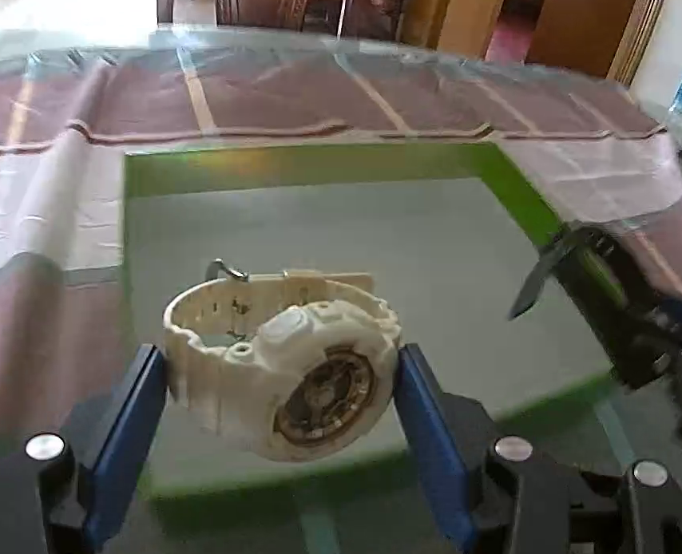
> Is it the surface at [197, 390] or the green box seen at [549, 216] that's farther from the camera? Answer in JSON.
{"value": "green box seen at [549, 216]"}
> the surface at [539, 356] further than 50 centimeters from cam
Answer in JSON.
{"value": false}
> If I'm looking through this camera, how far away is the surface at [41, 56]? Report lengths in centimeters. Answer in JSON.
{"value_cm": 47.6}
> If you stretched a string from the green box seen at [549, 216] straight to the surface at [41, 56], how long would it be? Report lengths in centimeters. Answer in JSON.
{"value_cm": 58.0}
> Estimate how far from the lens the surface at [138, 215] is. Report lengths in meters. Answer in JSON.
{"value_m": 0.304}
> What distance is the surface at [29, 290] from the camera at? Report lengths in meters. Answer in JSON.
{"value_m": 0.253}
